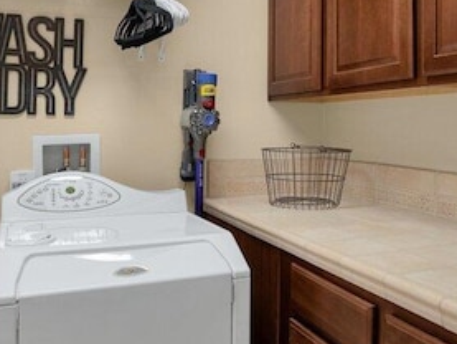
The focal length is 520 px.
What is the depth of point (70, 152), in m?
2.041
